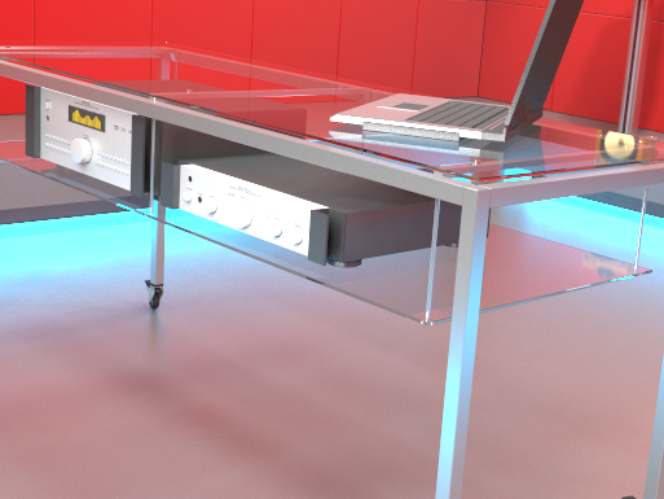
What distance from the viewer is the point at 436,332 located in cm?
300

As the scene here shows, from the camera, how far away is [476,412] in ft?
8.13

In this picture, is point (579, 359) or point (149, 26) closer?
point (579, 359)

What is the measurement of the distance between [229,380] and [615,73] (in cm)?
338

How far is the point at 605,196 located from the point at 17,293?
2.61 meters

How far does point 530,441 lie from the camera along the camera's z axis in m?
2.35

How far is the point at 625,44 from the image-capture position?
5301mm

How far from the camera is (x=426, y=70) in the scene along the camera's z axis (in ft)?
18.9

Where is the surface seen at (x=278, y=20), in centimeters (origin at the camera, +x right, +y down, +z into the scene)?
(-23, -101, 508)

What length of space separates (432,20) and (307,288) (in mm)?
2757

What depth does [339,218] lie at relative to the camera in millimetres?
1709

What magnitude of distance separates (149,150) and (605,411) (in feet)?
3.82

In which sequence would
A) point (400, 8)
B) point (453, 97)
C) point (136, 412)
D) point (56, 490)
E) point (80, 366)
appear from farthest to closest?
1. point (453, 97)
2. point (400, 8)
3. point (80, 366)
4. point (136, 412)
5. point (56, 490)

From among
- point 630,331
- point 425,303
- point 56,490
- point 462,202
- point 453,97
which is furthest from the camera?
point 453,97

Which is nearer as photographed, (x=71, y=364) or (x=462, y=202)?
(x=462, y=202)

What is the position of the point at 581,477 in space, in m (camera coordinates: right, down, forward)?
(0.48, 0.44, 2.19)

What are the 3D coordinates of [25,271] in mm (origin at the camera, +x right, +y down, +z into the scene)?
(-856, 61, 3313)

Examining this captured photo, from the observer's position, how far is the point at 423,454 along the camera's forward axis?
2.26 metres

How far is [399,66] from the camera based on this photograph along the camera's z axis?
221 inches

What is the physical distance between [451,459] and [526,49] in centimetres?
453

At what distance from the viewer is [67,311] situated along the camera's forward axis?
2.99 meters

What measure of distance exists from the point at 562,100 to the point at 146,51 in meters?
3.39
